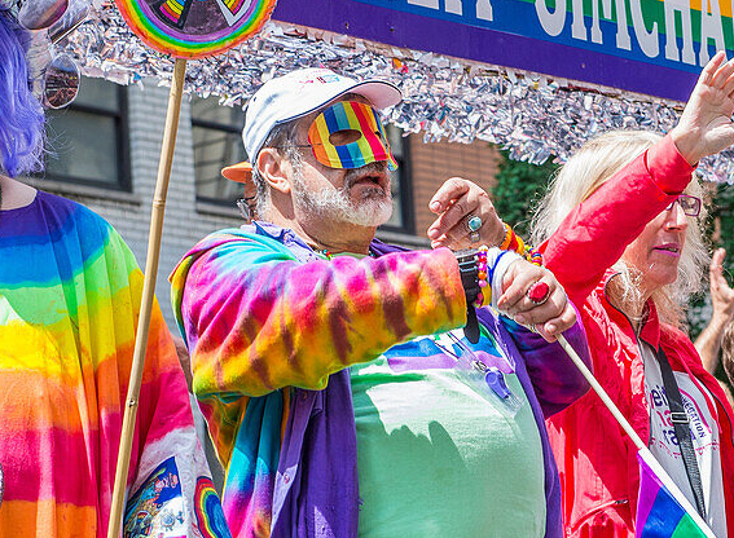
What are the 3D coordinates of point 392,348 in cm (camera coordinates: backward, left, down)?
(-297, -5, 14)

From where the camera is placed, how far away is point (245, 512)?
286 cm

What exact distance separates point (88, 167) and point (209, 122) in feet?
3.40

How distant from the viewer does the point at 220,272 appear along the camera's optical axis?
2834mm

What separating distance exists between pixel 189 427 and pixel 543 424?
2.36 feet

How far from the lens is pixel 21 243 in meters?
2.61

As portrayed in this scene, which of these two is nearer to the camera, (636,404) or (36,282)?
(36,282)

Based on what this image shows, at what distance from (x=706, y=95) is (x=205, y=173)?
8917 millimetres

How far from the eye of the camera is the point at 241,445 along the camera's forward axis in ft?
9.58

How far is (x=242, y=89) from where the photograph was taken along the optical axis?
4836 mm

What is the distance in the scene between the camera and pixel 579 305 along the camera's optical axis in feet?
11.2

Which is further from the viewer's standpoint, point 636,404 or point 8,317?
point 636,404

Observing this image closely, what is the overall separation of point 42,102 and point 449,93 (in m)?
2.56

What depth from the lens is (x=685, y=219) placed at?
149 inches

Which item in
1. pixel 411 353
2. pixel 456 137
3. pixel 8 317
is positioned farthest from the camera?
pixel 456 137

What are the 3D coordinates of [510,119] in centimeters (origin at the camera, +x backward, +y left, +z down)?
(-543, -46, -48)

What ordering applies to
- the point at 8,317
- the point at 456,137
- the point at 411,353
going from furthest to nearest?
the point at 456,137
the point at 411,353
the point at 8,317

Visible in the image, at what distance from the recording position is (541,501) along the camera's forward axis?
295cm

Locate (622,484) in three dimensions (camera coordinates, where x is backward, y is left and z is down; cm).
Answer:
(-344, -51, 43)

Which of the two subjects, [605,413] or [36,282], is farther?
[605,413]

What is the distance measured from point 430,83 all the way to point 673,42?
1.02 meters

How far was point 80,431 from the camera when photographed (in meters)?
2.52

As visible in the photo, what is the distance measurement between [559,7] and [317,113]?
2.46 meters
